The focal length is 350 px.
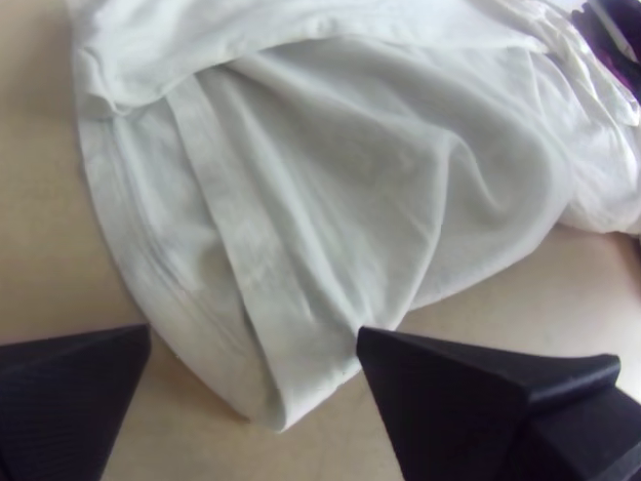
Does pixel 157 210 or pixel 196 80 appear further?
pixel 196 80

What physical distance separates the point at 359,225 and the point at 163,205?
0.085 meters

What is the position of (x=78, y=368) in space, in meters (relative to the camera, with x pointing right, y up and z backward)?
(-0.049, -0.027, -0.058)

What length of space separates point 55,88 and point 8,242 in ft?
0.347

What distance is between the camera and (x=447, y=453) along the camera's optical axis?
63mm

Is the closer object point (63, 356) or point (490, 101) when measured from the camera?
point (63, 356)

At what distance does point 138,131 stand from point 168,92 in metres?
0.030

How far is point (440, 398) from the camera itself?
0.069 metres

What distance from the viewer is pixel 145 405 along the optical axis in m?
0.106

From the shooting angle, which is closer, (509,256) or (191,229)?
(191,229)

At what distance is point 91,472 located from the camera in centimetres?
5.7

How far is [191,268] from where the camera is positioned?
13.1 cm

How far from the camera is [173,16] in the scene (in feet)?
0.562

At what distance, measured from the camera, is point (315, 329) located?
13.0 cm

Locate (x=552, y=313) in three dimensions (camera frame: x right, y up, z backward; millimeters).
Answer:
(132, -39, -164)

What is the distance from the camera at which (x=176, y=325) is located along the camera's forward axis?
0.121 metres

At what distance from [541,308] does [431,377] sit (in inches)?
5.22

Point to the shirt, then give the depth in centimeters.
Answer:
[297,270], 14.1 centimeters
